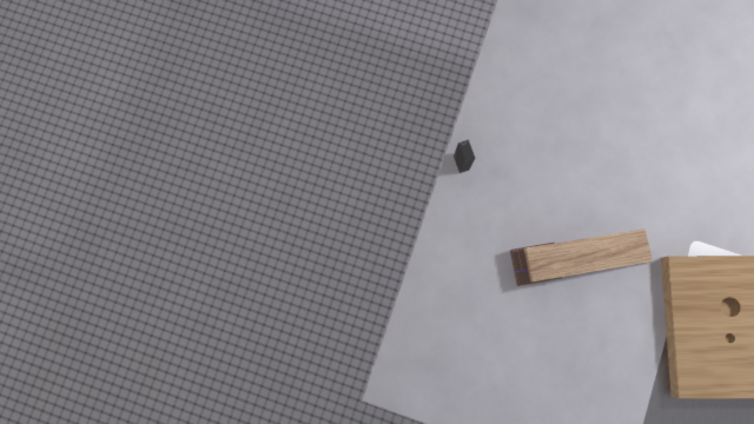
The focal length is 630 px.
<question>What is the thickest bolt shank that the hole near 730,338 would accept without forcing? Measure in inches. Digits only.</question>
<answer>0.5</answer>
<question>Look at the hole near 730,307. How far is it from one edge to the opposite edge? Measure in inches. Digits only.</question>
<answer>1.1</answer>
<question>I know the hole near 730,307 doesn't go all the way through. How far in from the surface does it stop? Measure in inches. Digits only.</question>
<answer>0.5</answer>
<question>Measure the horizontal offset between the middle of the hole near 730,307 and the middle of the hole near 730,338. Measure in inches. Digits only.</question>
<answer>1.7</answer>
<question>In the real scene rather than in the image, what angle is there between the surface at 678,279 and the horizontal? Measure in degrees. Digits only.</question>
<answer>0</answer>
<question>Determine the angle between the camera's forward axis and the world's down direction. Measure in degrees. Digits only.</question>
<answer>9</answer>
